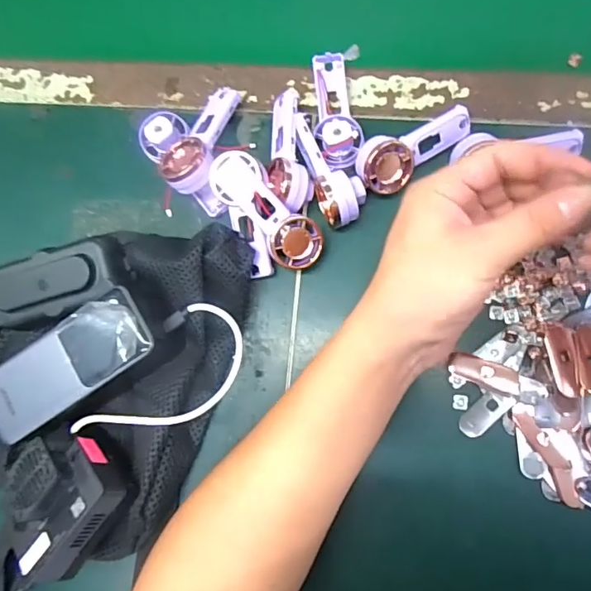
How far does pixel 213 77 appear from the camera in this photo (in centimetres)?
41.8

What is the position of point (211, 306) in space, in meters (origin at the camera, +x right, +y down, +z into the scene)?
(-0.060, 0.008, 0.355)

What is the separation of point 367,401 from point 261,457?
0.228 feet

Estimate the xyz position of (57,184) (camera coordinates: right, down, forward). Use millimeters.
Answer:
(-206, -96, 439)

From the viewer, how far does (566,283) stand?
1.150 ft

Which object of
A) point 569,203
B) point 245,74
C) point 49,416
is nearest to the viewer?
point 569,203

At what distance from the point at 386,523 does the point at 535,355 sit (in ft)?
0.539

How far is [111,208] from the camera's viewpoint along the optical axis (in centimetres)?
41.8

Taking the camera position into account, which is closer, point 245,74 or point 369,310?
point 369,310

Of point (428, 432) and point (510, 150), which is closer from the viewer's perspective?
point (510, 150)

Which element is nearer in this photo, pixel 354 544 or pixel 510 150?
pixel 510 150

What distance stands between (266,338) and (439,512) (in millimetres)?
181

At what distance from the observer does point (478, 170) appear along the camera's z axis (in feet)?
0.876

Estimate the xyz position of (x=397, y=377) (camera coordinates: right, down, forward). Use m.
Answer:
(0.061, 0.048, 0.285)

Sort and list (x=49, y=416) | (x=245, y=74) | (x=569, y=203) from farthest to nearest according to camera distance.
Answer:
(x=245, y=74), (x=49, y=416), (x=569, y=203)

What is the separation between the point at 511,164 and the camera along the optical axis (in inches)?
10.32

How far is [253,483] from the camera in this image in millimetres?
283

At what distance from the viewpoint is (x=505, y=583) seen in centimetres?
33.4

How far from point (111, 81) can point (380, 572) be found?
449 mm

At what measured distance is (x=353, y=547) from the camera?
0.349 meters

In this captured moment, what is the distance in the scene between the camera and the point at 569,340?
34.6cm

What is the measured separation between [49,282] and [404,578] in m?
0.332

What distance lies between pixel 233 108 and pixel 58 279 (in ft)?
0.613
